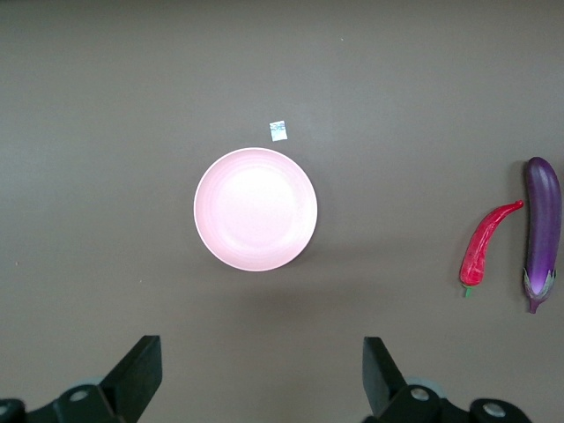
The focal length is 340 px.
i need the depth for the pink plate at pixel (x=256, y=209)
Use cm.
56.5cm
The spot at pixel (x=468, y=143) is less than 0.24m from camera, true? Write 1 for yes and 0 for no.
0
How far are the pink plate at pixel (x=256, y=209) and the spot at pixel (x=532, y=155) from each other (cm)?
45.2cm
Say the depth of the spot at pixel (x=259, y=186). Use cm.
55.9cm
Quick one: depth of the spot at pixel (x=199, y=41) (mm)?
545mm
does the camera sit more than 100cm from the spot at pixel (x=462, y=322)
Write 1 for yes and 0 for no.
0
